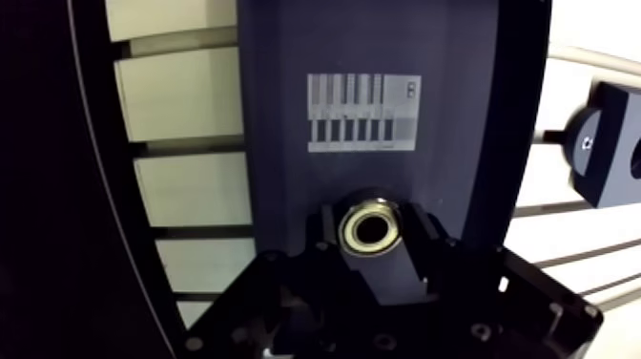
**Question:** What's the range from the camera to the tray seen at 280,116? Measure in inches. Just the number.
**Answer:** 6.1

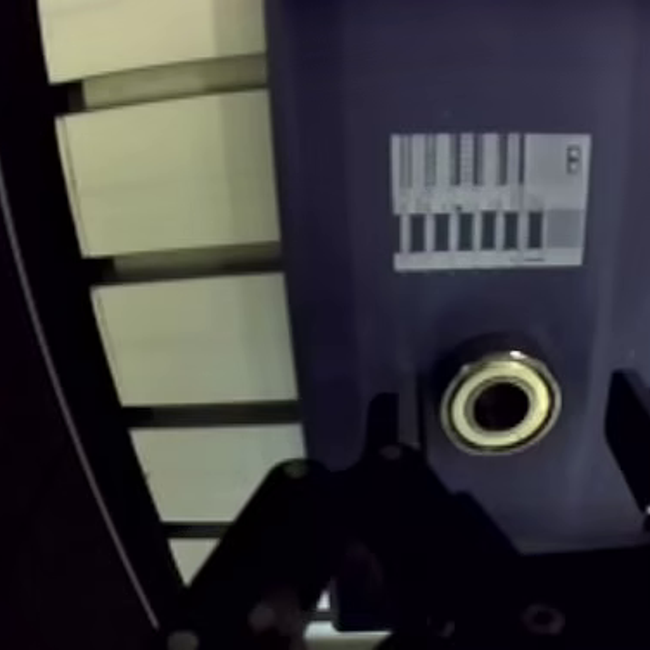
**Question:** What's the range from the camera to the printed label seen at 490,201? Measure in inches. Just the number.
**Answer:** 6.4

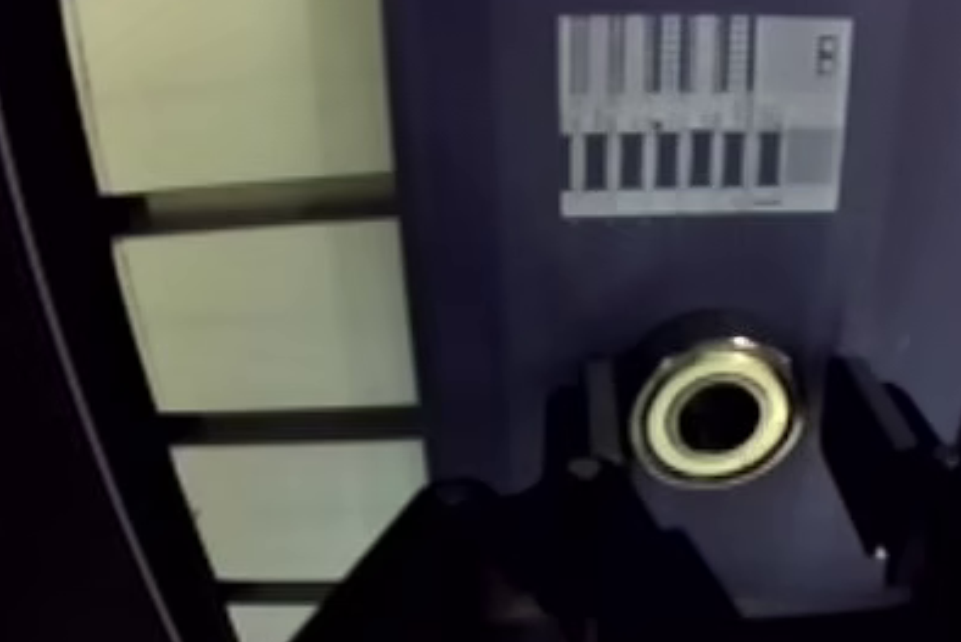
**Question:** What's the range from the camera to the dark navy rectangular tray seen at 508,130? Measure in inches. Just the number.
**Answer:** 6.1

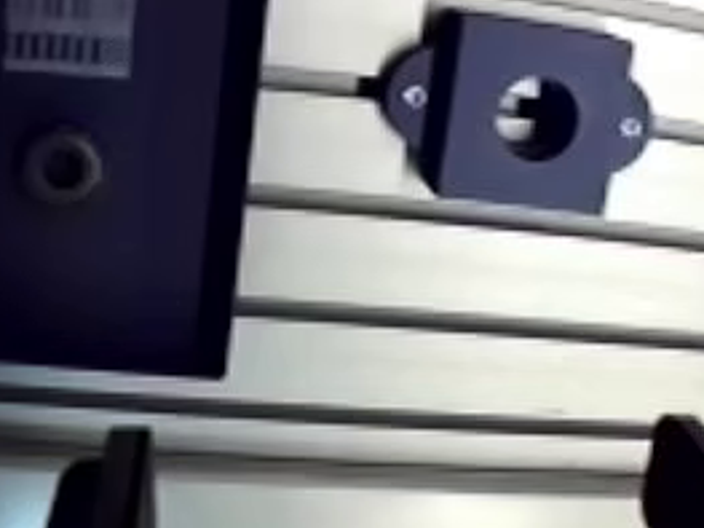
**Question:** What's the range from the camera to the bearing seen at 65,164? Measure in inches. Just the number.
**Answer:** 16.1

